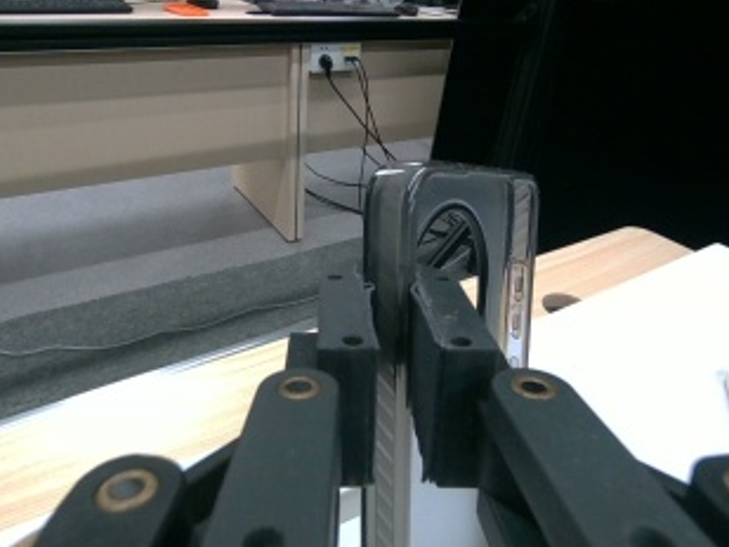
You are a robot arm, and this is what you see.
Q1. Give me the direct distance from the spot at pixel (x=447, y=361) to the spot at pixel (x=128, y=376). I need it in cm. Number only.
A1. 134.9

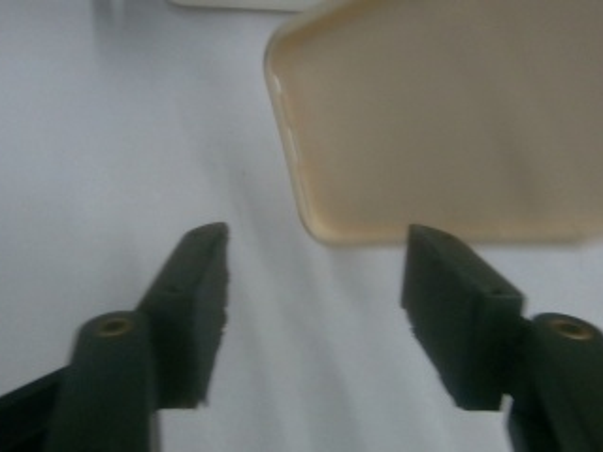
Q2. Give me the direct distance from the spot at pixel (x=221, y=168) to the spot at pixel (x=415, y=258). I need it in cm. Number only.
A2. 13.5

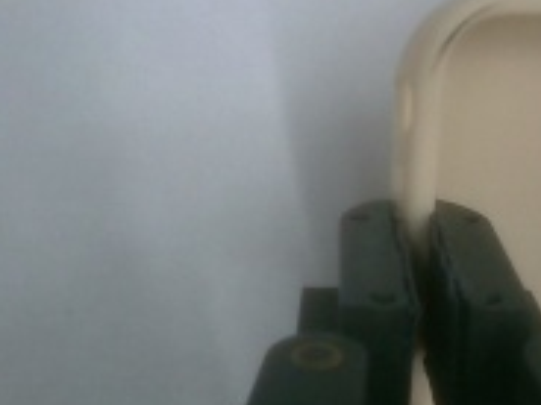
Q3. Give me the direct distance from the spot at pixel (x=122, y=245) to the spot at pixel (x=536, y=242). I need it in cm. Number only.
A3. 7.8

